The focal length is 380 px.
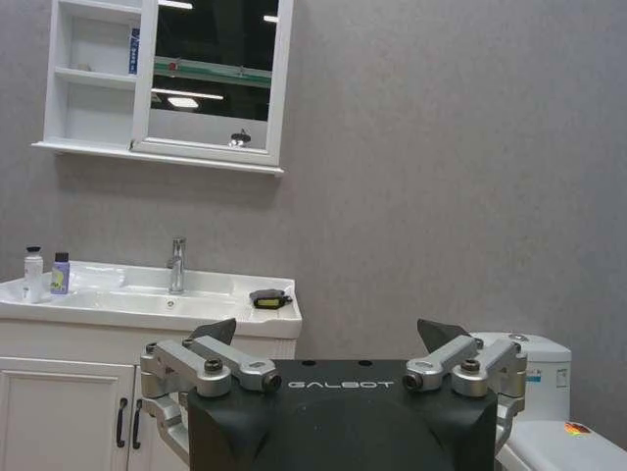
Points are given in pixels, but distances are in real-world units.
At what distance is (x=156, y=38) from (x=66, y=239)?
0.74m

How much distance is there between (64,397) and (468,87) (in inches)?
61.42

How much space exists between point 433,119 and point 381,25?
37.7 cm

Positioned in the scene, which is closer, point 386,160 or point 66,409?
point 66,409

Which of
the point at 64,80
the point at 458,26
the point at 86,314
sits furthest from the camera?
the point at 458,26

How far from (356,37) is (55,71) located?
0.99 metres

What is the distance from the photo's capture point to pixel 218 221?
4.406ft

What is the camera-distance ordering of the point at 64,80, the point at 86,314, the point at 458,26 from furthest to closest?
the point at 458,26 > the point at 64,80 > the point at 86,314

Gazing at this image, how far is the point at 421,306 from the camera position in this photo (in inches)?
55.99

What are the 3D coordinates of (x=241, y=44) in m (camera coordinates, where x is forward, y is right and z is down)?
(1.251, -0.222, -0.636)

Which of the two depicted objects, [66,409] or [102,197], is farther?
[102,197]

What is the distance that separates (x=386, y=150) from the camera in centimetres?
137.3

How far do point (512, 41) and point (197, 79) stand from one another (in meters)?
1.13

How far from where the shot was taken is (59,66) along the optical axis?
3.971 feet

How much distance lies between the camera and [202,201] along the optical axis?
133.3cm

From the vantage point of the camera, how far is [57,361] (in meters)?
0.89

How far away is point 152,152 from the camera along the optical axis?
122.6 centimetres

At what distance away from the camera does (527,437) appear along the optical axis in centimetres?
120.2

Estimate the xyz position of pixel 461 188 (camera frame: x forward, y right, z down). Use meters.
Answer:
(1.406, 0.563, -0.182)

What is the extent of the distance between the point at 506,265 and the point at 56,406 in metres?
1.48

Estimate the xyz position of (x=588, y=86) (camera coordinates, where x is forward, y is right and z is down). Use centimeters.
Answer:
(141.6, 104.2, -56.5)

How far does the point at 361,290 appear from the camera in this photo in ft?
4.59

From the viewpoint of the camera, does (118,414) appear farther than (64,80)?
No
